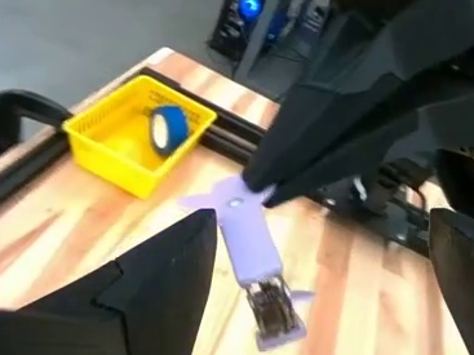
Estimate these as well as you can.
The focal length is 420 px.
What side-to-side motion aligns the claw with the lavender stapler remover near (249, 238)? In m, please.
left by 0.019
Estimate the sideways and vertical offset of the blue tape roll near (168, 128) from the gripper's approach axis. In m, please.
left by 0.154, down by 0.090
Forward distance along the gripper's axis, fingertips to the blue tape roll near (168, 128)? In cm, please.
38.7
